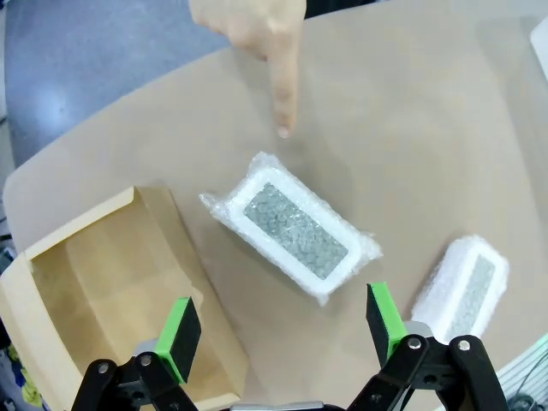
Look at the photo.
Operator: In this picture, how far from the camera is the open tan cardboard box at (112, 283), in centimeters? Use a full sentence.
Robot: Along the camera's viewing axis, the open tan cardboard box at (112, 283) is 36.4 centimeters out.
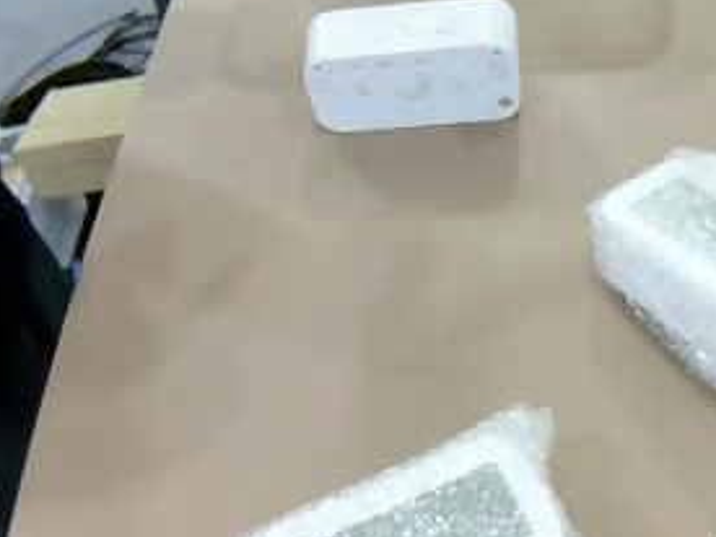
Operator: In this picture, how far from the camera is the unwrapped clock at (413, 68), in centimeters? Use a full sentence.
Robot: Along the camera's viewing axis, the unwrapped clock at (413, 68) is 57.9 centimeters out.
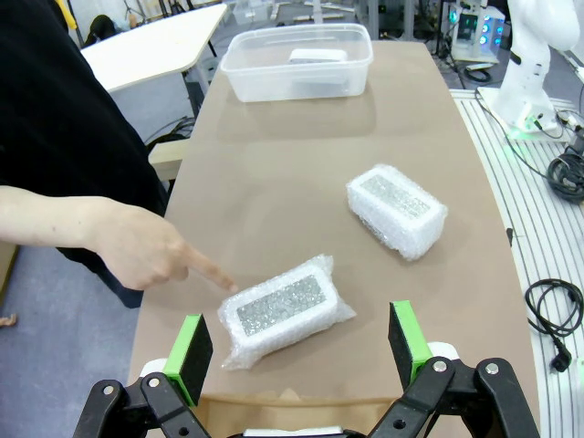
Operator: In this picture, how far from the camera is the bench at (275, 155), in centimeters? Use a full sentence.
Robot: Along the camera's viewing axis, the bench at (275, 155) is 62.7 centimeters out.
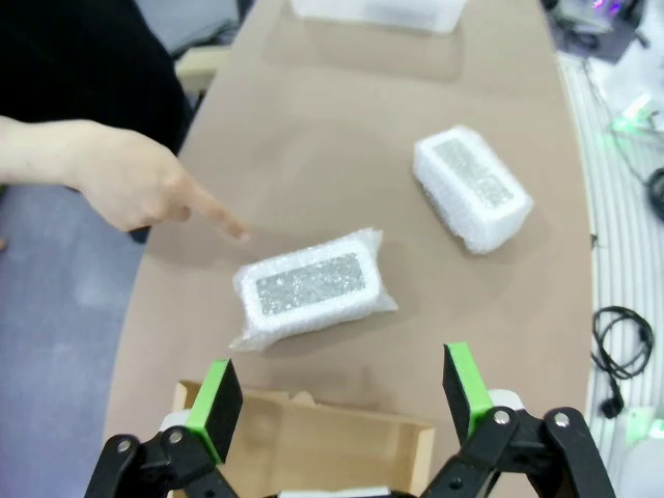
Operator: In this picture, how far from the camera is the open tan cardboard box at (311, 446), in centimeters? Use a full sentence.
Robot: Along the camera's viewing axis, the open tan cardboard box at (311, 446) is 37.9 centimeters out.
